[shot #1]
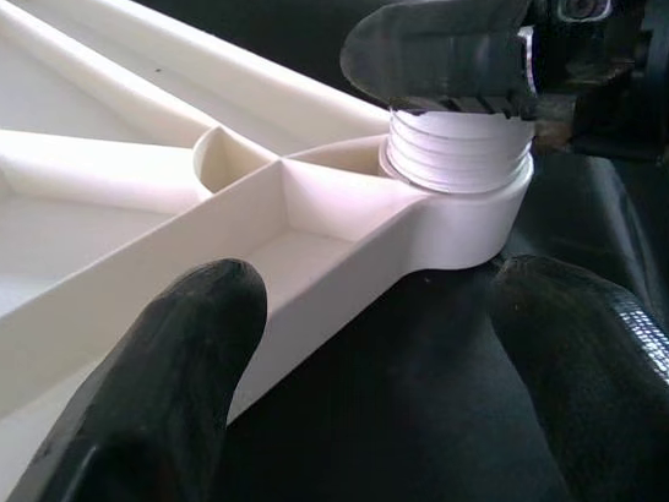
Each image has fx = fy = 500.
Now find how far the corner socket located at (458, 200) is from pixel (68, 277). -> 4.0 inches
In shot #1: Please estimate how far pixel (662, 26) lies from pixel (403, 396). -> 4.1 inches
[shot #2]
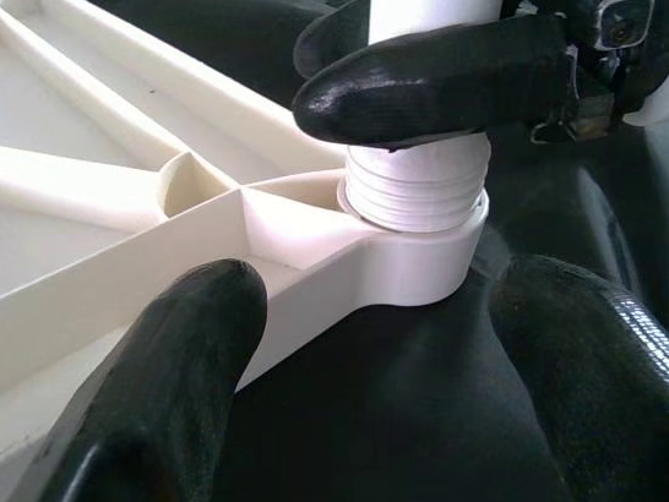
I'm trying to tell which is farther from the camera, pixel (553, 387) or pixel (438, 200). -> pixel (438, 200)
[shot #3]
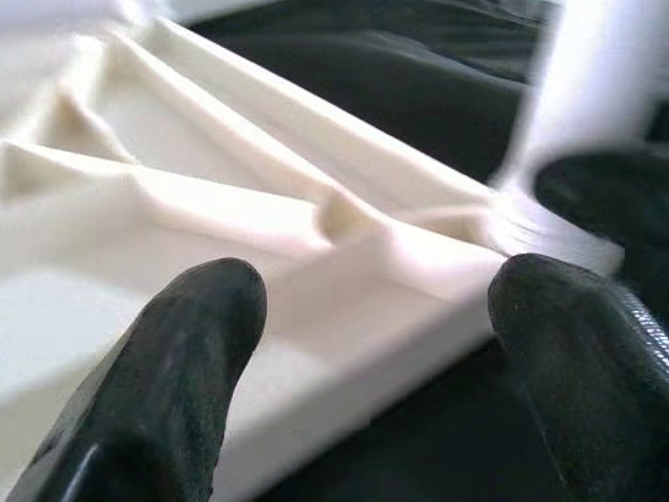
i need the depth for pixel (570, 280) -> 3.1 inches
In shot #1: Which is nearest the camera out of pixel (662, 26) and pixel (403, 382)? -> pixel (662, 26)
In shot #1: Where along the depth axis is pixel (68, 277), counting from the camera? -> 4.1 inches
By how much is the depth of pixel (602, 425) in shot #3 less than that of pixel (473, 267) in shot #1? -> 4.4 inches
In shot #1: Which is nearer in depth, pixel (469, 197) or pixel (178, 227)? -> pixel (178, 227)
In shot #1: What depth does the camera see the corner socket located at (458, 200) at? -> 5.6 inches
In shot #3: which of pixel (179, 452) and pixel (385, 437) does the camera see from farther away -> pixel (385, 437)
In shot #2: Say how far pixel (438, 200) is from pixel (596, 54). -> 1.8 inches
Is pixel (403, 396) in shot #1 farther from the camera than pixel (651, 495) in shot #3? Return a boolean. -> true
